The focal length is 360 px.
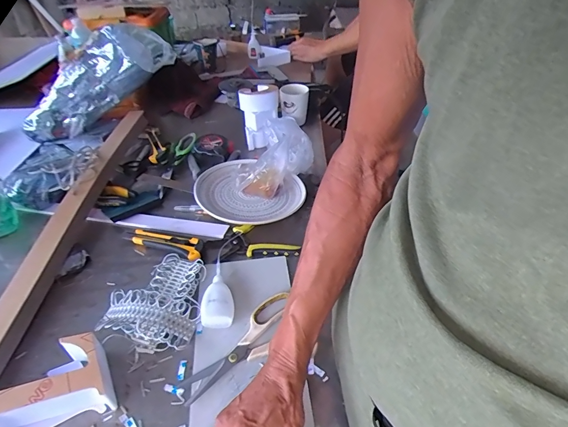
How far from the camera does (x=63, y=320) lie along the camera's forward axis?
0.510 meters

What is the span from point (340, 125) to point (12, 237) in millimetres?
1054

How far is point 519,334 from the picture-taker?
0.199 meters

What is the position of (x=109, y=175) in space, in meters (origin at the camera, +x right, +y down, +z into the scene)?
(-0.366, -0.080, 0.747)

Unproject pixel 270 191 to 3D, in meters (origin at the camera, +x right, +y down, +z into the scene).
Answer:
(-0.025, -0.041, 0.672)

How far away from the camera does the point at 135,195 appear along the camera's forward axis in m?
0.697

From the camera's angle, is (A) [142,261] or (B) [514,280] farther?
(A) [142,261]

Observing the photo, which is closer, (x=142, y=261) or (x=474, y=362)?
(x=474, y=362)

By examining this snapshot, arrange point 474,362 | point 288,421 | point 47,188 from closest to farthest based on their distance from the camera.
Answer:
point 474,362
point 288,421
point 47,188

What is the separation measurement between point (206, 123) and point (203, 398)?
2.513 ft

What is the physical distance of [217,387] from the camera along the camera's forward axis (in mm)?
425

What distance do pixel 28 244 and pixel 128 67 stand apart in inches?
18.18

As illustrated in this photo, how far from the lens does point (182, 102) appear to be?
3.635ft

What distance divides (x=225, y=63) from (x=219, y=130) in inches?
16.80

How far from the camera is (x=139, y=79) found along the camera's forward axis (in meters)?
0.884

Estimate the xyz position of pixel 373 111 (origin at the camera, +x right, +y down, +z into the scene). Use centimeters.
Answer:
(8.0, -9.1, 32.0)

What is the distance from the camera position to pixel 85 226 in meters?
0.655

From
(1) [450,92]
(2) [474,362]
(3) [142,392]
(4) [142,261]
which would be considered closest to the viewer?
(2) [474,362]

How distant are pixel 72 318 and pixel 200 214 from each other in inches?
10.44

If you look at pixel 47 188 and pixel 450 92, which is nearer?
pixel 450 92

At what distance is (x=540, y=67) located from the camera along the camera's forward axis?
15.4 cm

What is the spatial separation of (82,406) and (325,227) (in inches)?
13.67

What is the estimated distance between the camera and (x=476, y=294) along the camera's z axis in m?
0.216
